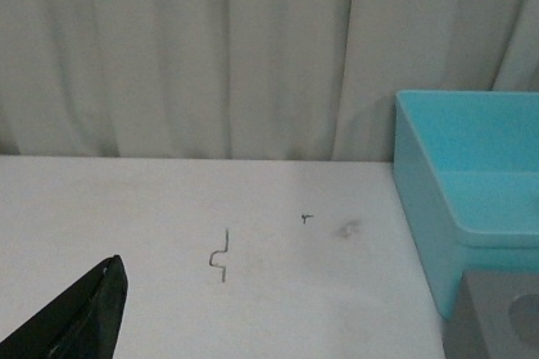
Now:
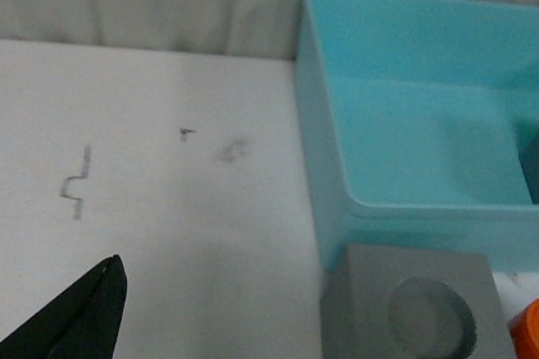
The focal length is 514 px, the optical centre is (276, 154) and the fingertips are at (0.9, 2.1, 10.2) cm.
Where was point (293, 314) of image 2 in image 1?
[419, 357]
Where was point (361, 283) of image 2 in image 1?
[481, 299]
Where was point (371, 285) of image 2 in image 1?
[490, 300]
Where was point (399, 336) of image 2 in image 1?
[523, 338]
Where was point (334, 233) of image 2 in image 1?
[449, 273]
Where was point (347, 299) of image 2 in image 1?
[470, 314]
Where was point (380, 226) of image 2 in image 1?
[491, 257]
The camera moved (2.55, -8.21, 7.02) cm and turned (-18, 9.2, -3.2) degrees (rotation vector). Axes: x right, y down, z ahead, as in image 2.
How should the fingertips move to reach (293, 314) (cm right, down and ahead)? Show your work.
Match in image 1: (419, 357)
Lens distortion: small
With the camera's turn undone = (419, 357) rotated by (18, -9.2, 3.2) degrees = (320, 187)
Shift in y = 187 - 314 = -127 px
Pixels from centre = 187 - 154 = 33 px
Depth = (focal length * move down - pixels from centre * move ahead) / shift = (514 * (-8.21) - 33 * 7.02) / (-127) = (-4219.94 - 231.66) / (-127) = -4451.6 / (-127) = 35.1 cm
Right of the camera = (x - centre x) * depth / focal length = (293 - 276) * 35.1 / 514 = 1.2 cm
Down from the camera = (y - centre y) * depth / focal length = (314 - 154) * 35.1 / 514 = 10.9 cm
From the fingertips = (right, down, depth) - fingertips = (1.2, 10.9, 35.1) - (0.9, 2.1, 10.2) = (0.3, 8.8, 24.9) cm
Between the fingers? no
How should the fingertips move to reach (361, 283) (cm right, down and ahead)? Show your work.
Match in image 1: (481, 299)
Lens distortion: small
With the camera's turn undone = (481, 299) rotated by (18, -9.2, 3.2) degrees = (381, 139)
Shift in y = 139 - 283 = -144 px
Pixels from centre = 139 - 154 = -15 px
Depth = (focal length * move down - pixels from centre * move ahead) / shift = (514 * (-8.21) - (-15) * 7.02) / (-144) = (-4219.94 - (-105.3)) / (-144) = -4114.64 / (-144) = 28.6 cm
Right of the camera = (x - centre x) * depth / focal length = (361 - 276) * 28.6 / 514 = 4.7 cm
Down from the camera = (y - centre y) * depth / focal length = (283 - 154) * 28.6 / 514 = 7.2 cm
From the fingertips = (right, down, depth) - fingertips = (4.7, 7.2, 28.6) - (0.9, 2.1, 10.2) = (3.8, 5.1, 18.4) cm
Between the fingers? no
